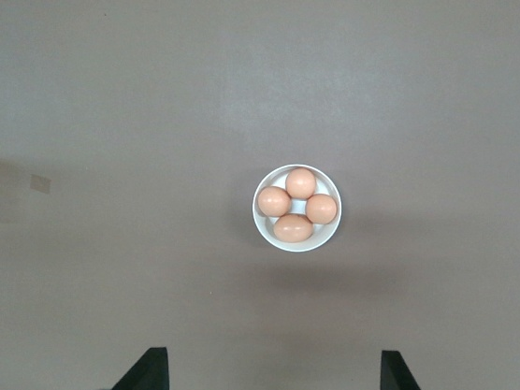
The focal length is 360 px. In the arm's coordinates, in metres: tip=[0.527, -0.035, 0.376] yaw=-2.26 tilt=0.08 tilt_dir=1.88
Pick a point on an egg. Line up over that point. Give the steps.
Egg: at (294, 228)
Where the gripper would land: (302, 224)
Offset right in the picture ≈ -0.011 m
Offset up in the picture ≈ -0.005 m
Picture right, in the arm's axes = (cos(yaw), sin(yaw)) = (cos(-2.26), sin(-2.26)) = (-0.636, -0.772)
Picture up, in the arm's axes = (-sin(yaw), cos(yaw)) = (0.772, -0.636)
Move = offset right × picture right + offset up × picture up = -0.011 × (-0.636, -0.772) + (-0.005) × (0.772, -0.636) = (0.003, 0.012) m
Goal = tip + move = (0.527, -0.035) + (0.003, 0.012) = (0.530, -0.023) m
Length of the move = √(0.003² + 0.012²) = 0.012 m
Lined up before the move (within 0.02 m)? 0.012 < 0.02, so yes
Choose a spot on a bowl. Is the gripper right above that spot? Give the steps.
Bowl: at (275, 178)
Where the gripper would land: (302, 224)
Offset right in the picture ≈ -0.037 m
Offset up in the picture ≈ 0.061 m
Picture right, in the arm's axes = (cos(yaw), sin(yaw)) = (cos(-2.26), sin(-2.26)) = (-0.636, -0.772)
Picture up, in the arm's axes = (-sin(yaw), cos(yaw)) = (0.772, -0.636)
Move = offset right × picture right + offset up × picture up = -0.037 × (-0.636, -0.772) + 0.061 × (0.772, -0.636) = (0.071, -0.010) m
Goal = tip + move = (0.527, -0.035) + (0.071, -0.010) = (0.598, -0.045) m
Length of the move = √(0.071² + (-0.010)²) = 0.072 m
Lined up (within 0.02 m)? 0.072 ≥ 0.02, so no
